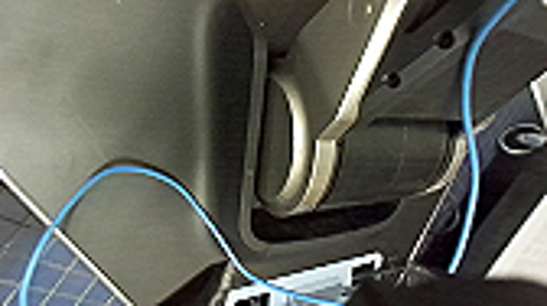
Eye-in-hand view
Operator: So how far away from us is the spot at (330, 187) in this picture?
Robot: roughly 208 millimeters
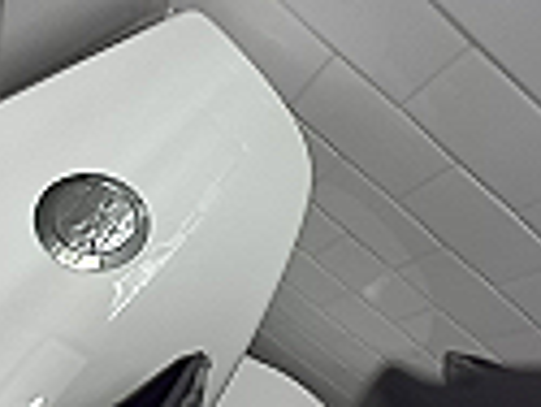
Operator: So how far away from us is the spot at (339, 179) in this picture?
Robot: roughly 454 millimeters
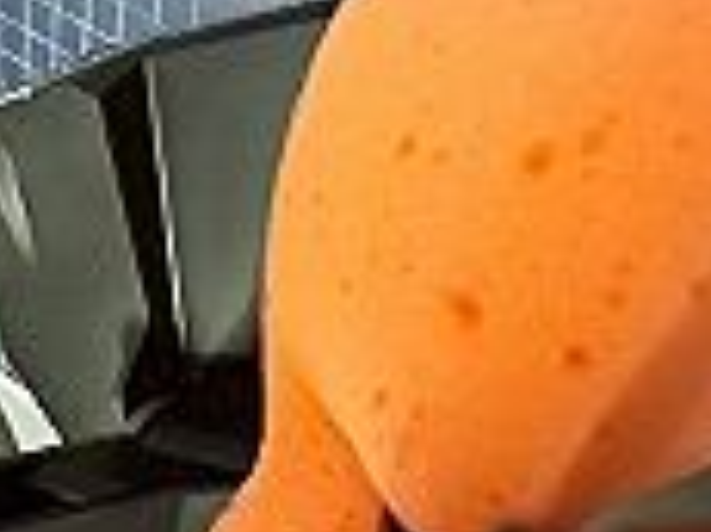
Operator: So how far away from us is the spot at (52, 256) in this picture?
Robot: roughly 471 millimeters
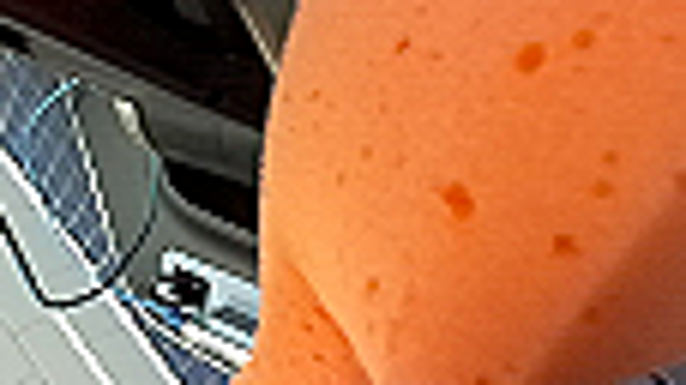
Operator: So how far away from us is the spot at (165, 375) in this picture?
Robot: roughly 958 millimeters
